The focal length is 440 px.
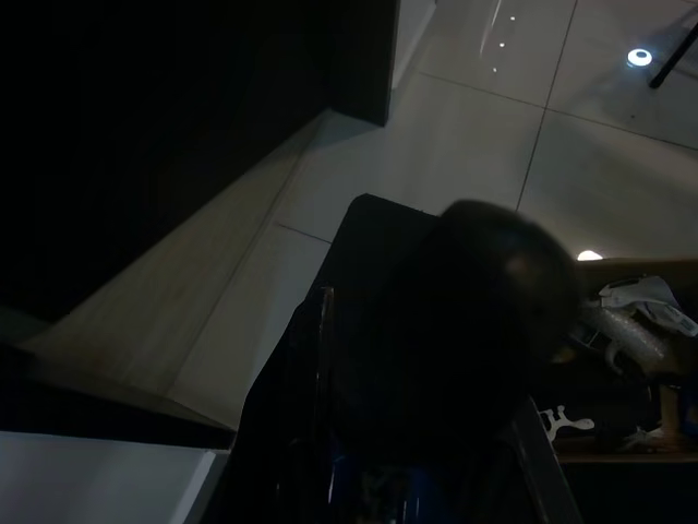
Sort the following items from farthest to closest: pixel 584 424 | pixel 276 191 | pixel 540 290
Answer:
pixel 276 191
pixel 584 424
pixel 540 290

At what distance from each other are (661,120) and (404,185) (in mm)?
611

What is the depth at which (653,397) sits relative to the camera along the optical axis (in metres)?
0.674

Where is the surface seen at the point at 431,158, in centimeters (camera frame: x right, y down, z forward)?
(17.1, -23.1, 92.3)

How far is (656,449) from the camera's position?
63.6 cm

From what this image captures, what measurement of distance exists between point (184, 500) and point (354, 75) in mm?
795

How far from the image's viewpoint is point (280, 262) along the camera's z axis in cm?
85.1

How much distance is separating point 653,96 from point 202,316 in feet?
3.614

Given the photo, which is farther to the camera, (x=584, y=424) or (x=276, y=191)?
(x=276, y=191)

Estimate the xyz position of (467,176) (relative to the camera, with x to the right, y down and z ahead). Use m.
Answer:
(0.243, -0.191, 0.906)

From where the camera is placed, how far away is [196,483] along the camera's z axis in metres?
0.631

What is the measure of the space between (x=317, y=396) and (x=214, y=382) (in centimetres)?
76.8

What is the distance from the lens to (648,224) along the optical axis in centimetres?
86.9

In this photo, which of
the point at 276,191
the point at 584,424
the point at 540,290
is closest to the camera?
the point at 540,290

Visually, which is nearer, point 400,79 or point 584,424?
point 584,424

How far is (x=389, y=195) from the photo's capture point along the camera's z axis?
35.15 inches

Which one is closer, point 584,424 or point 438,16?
point 584,424

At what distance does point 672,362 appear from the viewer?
2.357 ft

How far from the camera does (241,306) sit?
2.700 feet

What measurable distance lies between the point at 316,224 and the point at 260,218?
11.8 centimetres

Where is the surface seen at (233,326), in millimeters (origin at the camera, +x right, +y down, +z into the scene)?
(-217, 110, 809)

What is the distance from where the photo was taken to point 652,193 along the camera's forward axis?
2.946 ft

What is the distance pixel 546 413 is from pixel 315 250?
0.487 metres
